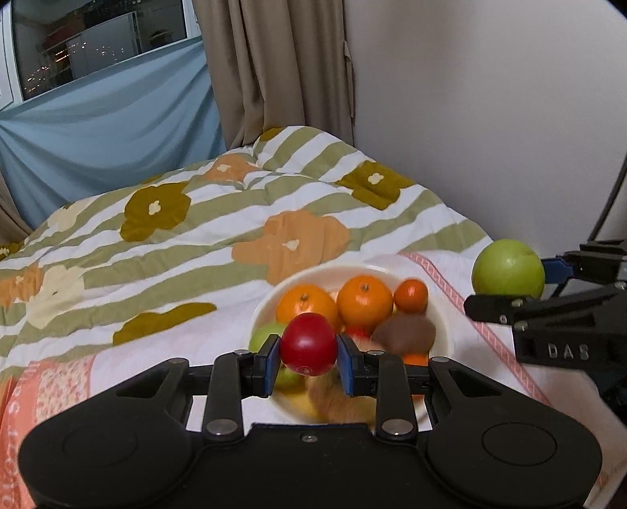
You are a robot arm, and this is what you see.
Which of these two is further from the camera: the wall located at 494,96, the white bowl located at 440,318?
The wall.

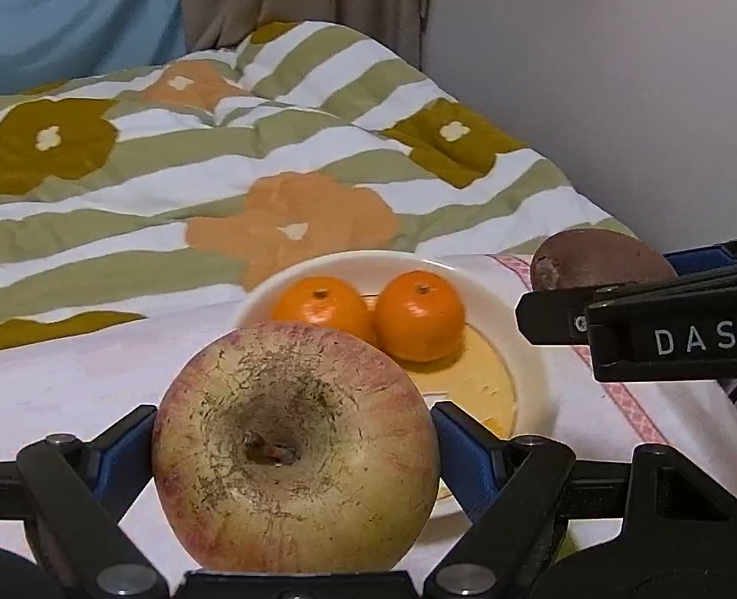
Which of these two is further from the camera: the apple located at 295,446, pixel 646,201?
Pixel 646,201.

